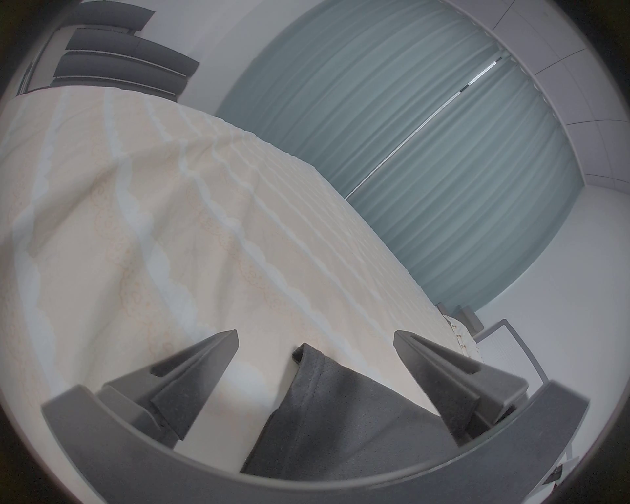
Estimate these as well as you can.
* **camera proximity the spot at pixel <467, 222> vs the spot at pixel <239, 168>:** the spot at pixel <239, 168>
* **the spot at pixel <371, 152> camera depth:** 1127 millimeters
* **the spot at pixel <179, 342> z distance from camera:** 63 millimeters
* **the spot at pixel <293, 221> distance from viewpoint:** 249 millimeters
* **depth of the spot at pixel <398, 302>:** 380 millimeters
